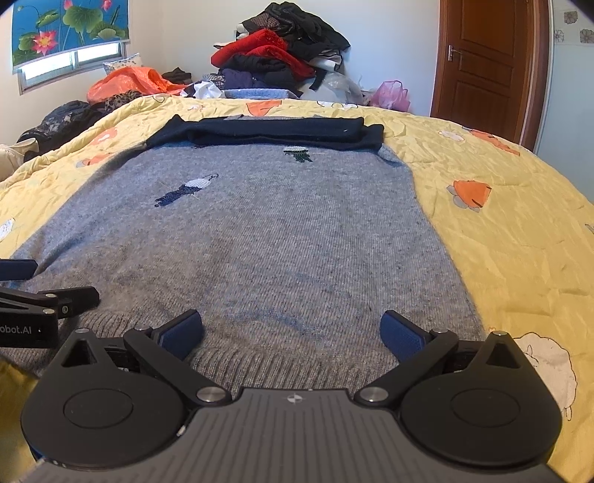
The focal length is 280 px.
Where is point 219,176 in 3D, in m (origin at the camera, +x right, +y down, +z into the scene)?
(-0.084, -0.080, 0.296)

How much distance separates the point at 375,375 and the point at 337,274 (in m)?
0.073

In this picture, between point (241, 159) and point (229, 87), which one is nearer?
point (241, 159)

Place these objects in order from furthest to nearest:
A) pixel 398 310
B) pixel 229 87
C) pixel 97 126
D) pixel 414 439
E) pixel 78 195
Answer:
pixel 229 87 → pixel 97 126 → pixel 78 195 → pixel 398 310 → pixel 414 439

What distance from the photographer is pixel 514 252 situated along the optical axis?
0.192 m

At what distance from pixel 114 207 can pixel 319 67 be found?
1.912 meters

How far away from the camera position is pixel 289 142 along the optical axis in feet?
1.244

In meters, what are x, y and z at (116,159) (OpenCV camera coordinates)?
(-0.268, -0.133, 0.339)

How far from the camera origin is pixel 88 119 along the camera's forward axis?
572 mm

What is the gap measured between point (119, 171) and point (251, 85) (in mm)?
1464

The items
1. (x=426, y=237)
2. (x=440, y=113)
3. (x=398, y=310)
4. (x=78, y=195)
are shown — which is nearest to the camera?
(x=398, y=310)

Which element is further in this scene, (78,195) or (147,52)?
(147,52)

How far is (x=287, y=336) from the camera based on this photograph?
137 millimetres

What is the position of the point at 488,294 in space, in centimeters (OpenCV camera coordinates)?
(13.6, 3.3, 15.7)

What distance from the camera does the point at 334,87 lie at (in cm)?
166.2

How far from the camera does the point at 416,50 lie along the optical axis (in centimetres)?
166.9

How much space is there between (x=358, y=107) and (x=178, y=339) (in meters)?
0.712

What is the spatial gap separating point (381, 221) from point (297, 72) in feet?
5.867

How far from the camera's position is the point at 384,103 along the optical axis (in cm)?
178.2

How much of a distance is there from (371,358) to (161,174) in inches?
11.86

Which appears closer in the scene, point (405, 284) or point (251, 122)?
point (405, 284)

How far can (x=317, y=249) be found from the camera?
0.194 m

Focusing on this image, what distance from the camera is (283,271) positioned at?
0.176 m
